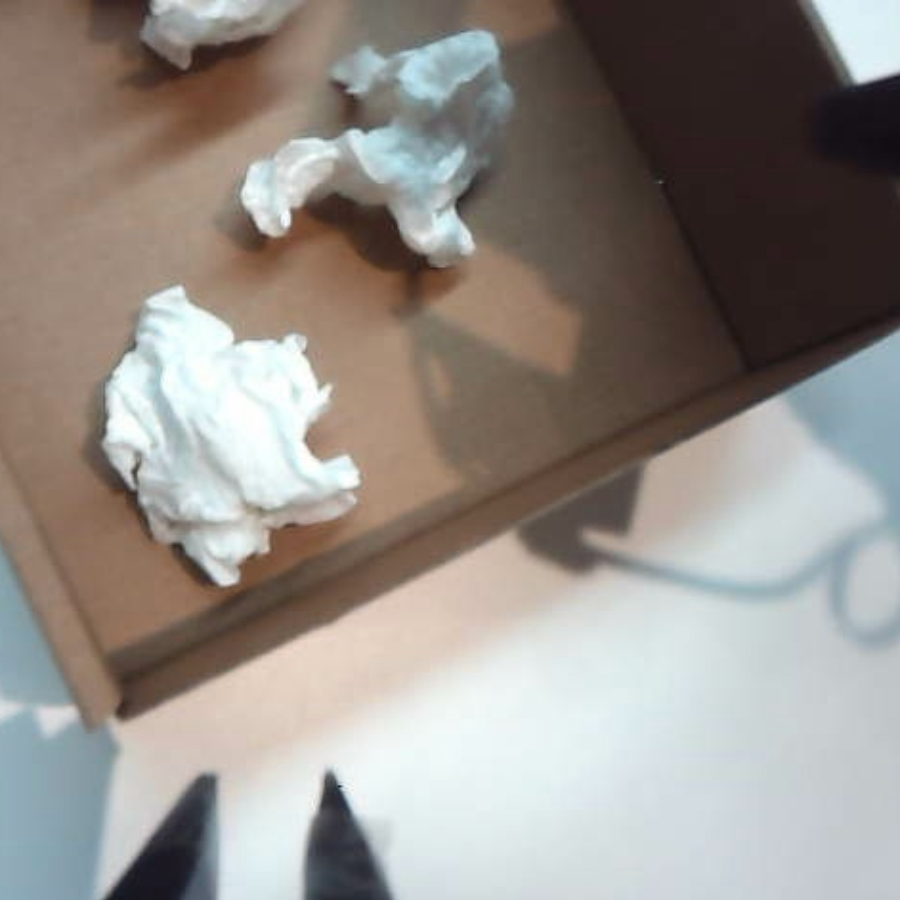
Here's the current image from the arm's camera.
**How far is the low brown cardboard paper box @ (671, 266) from the end effector fingertips?**
About 205 millimetres.

